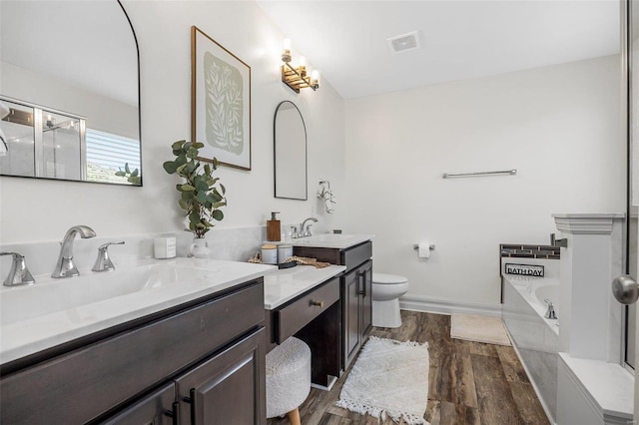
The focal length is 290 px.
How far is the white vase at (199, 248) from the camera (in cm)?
129.8
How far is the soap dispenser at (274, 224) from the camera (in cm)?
183.4
